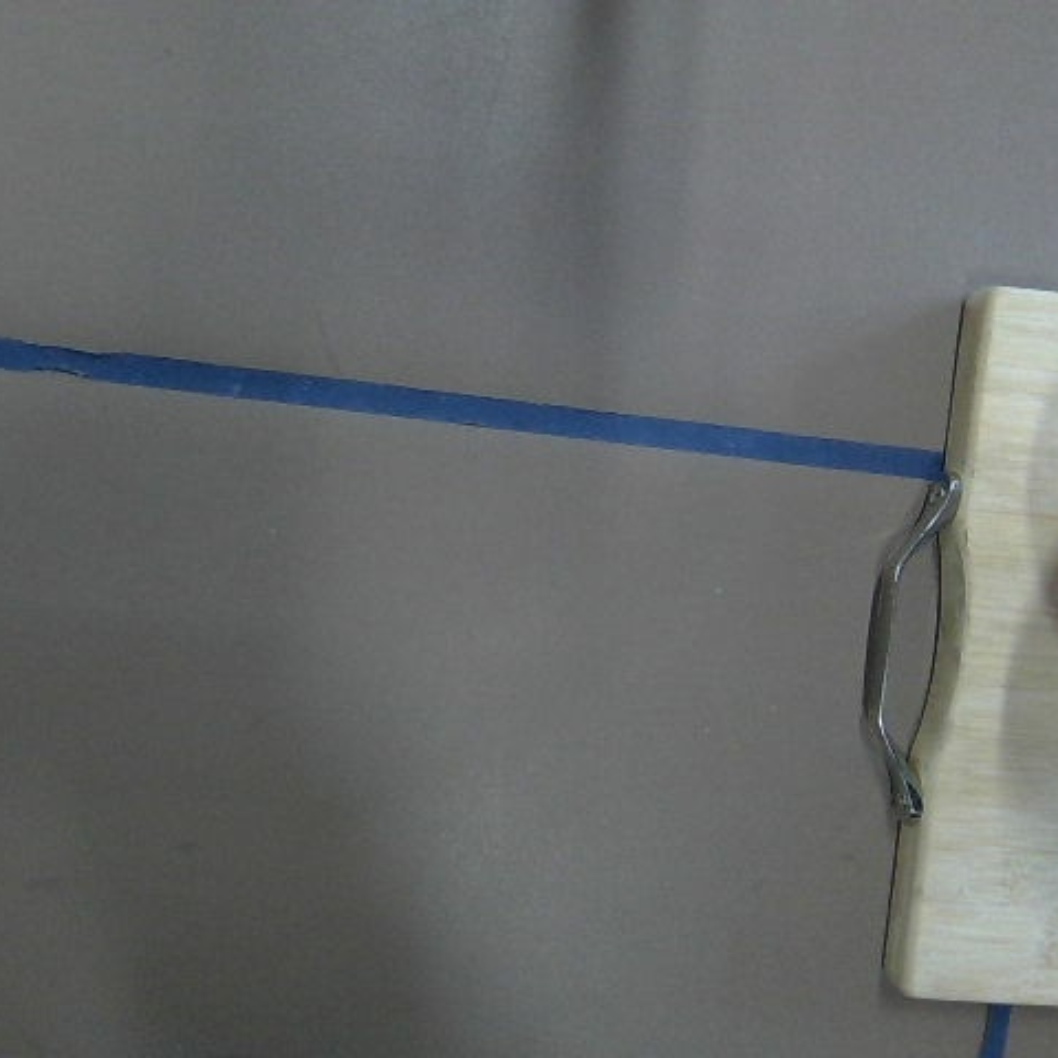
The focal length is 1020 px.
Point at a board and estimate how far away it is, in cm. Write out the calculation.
Position in the image: (1041, 869)
Edge pixels: (1035, 292), (1035, 1003)
Apparent size = 1003 - 292 = 711 px
Real size ≈ 23.9 cm
Depth = focal length × real size / apparent size = 1020 × 23.9 / 711 = 34.3 cm
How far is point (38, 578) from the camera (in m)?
0.329
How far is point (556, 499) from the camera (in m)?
0.339
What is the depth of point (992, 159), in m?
0.343
